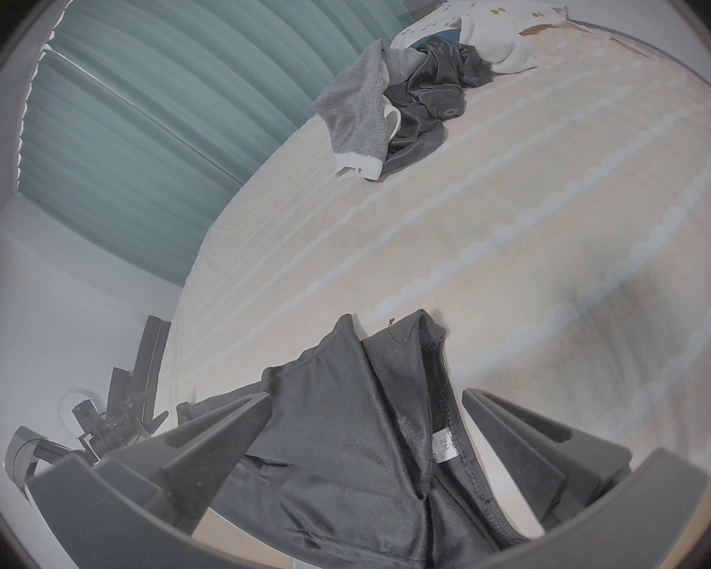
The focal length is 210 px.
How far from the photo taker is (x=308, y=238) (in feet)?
1.073

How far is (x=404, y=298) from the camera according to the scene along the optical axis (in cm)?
18.2

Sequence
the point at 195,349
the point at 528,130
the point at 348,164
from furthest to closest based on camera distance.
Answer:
the point at 195,349 → the point at 348,164 → the point at 528,130

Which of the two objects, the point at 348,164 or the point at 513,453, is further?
the point at 348,164

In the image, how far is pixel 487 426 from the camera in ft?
0.211

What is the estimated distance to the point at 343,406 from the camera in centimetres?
16.0

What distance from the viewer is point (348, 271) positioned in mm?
240

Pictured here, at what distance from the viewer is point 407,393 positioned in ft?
0.440

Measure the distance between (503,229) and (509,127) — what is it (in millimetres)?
159

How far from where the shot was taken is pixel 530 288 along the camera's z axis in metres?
0.122

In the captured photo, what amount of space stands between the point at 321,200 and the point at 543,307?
353 millimetres

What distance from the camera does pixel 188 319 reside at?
0.670m

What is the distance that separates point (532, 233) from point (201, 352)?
64.8 centimetres

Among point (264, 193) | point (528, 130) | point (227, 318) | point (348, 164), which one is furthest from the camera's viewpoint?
point (264, 193)

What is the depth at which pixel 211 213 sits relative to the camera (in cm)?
156.2

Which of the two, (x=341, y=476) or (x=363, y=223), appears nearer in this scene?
(x=341, y=476)

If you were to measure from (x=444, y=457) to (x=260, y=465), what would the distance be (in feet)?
0.648

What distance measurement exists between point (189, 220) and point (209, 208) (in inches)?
9.71

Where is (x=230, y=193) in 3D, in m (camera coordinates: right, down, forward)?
(-0.999, -0.725, 1.478)

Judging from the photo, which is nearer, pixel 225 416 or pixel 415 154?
pixel 225 416

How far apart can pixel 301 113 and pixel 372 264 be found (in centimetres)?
148.0

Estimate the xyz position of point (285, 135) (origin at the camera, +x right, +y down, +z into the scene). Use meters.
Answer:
(-0.481, -1.017, 1.237)

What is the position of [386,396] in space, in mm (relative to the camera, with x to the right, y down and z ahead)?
(23, 83, 144)
